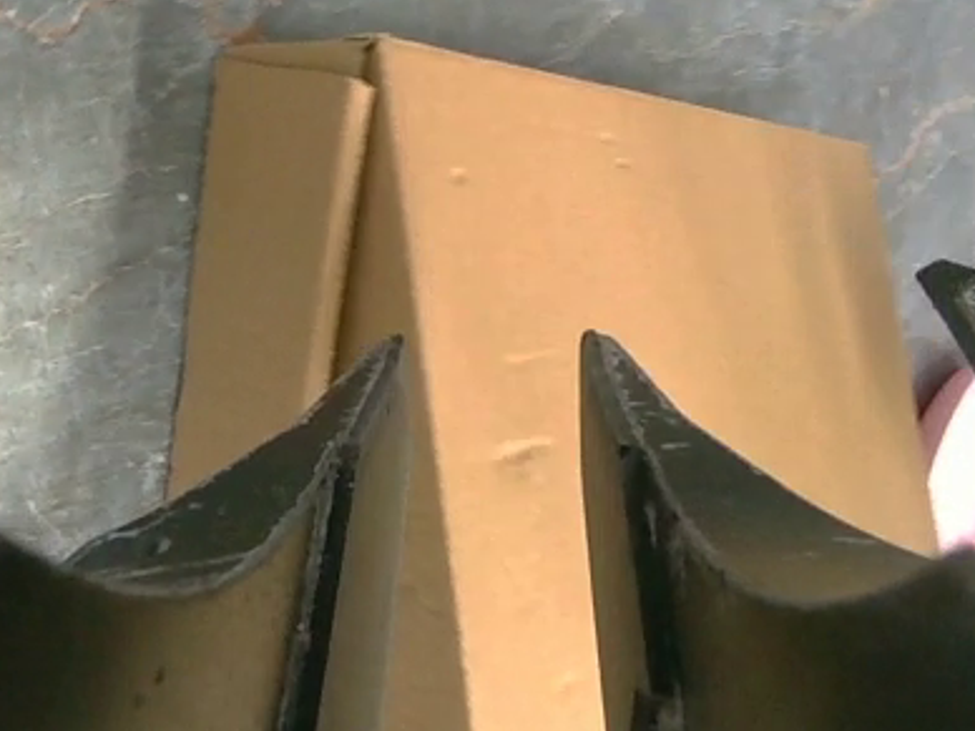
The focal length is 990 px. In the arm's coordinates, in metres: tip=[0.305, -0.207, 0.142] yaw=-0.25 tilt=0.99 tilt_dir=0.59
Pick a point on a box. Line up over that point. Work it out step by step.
Box: pixel (481, 209)
Going straight down, the gripper lands at: (114, 231)
Gap right in the picture ≈ 0.052 m
Gap up in the picture ≈ 0.008 m
Picture right, in the arm's axes = (cos(yaw), sin(yaw)) = (cos(-0.25), sin(-0.25)) = (0.969, -0.247)
Picture up, in the arm's axes = (-sin(yaw), cos(yaw)) = (0.247, 0.969)
Move = gap right × picture right + gap up × picture up = 0.052 × (0.969, -0.247) + 0.008 × (0.247, 0.969) = (0.052, -0.005) m
New position = tip + move = (0.305, -0.207) + (0.052, -0.005) = (0.357, -0.212) m
Distance to move = √(0.052² + (-0.005)²) = 0.052 m
Lined up before moving (within 0.02 m)? 0.052 ≥ 0.02, so no
